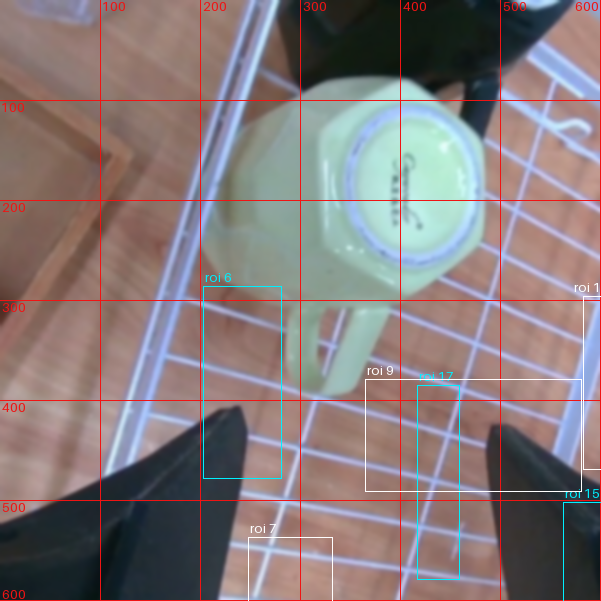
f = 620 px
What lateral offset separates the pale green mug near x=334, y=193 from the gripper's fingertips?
Left: 1.0 centimeters
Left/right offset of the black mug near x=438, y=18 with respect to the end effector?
Right: 2.1 centimeters
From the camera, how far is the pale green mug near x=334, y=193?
17.8 centimeters
